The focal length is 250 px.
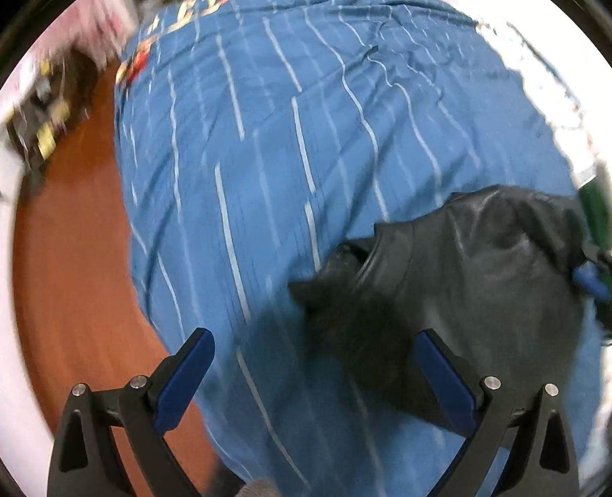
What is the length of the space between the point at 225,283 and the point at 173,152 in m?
0.13

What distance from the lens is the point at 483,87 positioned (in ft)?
0.83

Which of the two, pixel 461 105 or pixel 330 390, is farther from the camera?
pixel 461 105

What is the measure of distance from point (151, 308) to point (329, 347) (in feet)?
0.49

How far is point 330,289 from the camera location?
16.4 cm

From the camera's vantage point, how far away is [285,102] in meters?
0.21

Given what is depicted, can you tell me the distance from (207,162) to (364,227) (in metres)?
0.14

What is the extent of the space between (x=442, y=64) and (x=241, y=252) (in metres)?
0.39

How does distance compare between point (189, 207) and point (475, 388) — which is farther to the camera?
point (189, 207)

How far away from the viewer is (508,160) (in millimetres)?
214

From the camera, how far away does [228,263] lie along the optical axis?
17.1 centimetres

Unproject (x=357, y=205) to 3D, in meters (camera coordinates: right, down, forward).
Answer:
(0.040, -0.033, 0.188)

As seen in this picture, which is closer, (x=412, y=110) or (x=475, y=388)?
(x=475, y=388)

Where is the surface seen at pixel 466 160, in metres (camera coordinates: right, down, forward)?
(0.165, -0.093, 0.205)

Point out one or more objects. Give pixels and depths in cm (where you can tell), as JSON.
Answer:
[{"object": "bedspread", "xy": [291, 146], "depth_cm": 19.2}, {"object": "reddish-brown wooden floor", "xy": [70, 267]}]

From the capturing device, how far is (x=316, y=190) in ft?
0.60

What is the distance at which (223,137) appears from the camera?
0.19 metres

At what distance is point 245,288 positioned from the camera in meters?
0.17
